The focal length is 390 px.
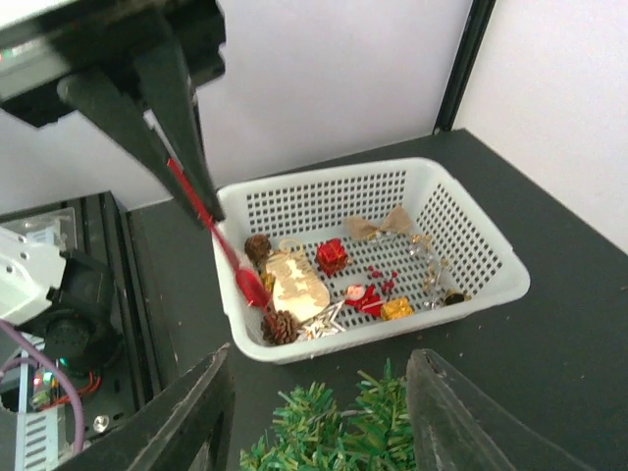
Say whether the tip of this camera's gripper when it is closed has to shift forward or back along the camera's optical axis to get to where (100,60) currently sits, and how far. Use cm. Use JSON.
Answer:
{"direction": "forward", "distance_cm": 4.9}

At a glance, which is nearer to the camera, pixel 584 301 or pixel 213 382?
pixel 213 382

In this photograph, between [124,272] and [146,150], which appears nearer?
[146,150]

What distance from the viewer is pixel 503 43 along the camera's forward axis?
71.5 centimetres

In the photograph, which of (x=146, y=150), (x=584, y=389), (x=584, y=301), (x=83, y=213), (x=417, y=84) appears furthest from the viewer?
(x=417, y=84)

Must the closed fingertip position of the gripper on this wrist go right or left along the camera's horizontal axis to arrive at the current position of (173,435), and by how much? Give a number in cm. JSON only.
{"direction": "left", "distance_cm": 2.3}

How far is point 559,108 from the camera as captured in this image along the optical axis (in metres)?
0.652

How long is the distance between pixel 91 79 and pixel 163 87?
2.6 cm

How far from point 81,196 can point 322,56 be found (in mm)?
479

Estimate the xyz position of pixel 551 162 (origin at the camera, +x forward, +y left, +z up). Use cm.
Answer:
(69.4, -44.1, 13.6)

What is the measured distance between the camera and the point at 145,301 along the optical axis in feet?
1.733

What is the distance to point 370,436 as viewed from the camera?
213 mm

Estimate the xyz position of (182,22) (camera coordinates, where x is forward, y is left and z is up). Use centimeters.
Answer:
(17.3, 5.8, 9.8)

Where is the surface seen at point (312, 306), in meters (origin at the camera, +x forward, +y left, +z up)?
(0.497, -0.003, -0.090)

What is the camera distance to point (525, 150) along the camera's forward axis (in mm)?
737

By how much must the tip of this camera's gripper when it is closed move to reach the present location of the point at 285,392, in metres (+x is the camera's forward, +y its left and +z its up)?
(0.352, 0.032, -0.148)

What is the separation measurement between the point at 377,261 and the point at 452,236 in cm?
11.3

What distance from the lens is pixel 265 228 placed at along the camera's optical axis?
577 millimetres

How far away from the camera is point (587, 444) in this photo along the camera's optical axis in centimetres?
41.9

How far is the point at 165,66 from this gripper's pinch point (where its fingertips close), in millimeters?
129

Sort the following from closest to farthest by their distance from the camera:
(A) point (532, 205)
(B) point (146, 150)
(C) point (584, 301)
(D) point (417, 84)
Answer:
(B) point (146, 150)
(C) point (584, 301)
(A) point (532, 205)
(D) point (417, 84)

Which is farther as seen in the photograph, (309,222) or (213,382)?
(309,222)

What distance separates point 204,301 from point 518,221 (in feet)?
1.754

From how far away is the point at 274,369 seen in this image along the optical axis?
0.466 meters

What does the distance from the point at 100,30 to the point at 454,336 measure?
0.497 metres

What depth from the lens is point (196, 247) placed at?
593 mm

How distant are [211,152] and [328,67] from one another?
260 mm
